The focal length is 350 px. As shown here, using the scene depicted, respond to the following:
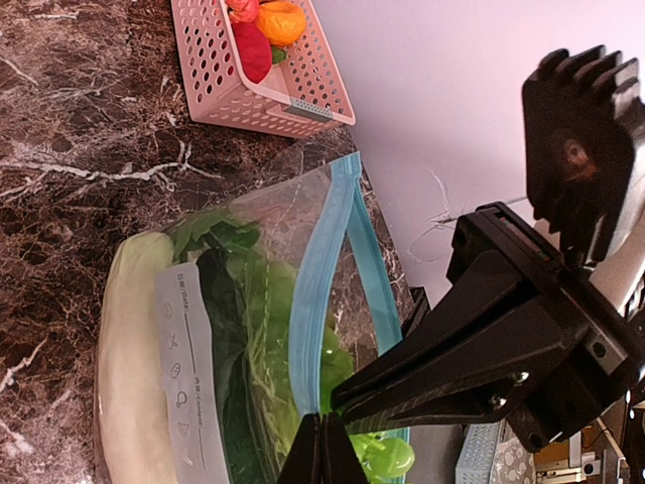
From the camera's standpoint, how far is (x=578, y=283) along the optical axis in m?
0.102

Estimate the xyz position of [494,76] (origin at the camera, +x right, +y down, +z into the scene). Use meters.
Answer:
(0.330, -0.304, 0.522)

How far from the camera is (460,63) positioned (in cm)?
54.5

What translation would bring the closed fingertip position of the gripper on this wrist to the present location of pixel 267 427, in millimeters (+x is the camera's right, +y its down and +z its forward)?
(-19, 13, 21)

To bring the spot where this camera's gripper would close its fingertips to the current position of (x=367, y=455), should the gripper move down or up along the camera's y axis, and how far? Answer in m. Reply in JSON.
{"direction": "down", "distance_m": 0.029}

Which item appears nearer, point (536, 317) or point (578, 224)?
point (578, 224)

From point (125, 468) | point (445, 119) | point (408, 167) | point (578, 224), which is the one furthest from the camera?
point (408, 167)

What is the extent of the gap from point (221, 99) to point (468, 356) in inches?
10.86

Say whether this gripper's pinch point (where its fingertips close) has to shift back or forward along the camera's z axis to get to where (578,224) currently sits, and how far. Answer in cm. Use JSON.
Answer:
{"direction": "back", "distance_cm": 1.9}

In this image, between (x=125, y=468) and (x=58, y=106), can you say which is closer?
(x=125, y=468)

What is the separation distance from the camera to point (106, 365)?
15.5cm

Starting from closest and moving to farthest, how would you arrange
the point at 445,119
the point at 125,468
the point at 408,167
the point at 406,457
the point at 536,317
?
the point at 536,317 → the point at 406,457 → the point at 125,468 → the point at 445,119 → the point at 408,167

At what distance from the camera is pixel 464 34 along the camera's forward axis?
0.523m

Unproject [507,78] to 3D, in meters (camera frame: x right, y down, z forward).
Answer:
(0.352, -0.299, 0.511)

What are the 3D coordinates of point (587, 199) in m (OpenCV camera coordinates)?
(0.068, -0.011, 0.067)

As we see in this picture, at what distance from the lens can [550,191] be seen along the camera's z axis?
0.081 m

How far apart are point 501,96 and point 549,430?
0.599m

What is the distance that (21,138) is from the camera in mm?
172

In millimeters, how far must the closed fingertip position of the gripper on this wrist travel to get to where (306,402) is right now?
11

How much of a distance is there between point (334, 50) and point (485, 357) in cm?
71.1

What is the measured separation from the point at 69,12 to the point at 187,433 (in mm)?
343

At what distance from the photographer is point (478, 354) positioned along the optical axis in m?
0.097

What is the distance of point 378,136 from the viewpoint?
66.9 cm

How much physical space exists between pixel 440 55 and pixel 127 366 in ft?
2.197

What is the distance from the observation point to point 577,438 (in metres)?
0.531

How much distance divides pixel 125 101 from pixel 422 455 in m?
0.681

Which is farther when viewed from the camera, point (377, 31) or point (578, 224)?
point (377, 31)
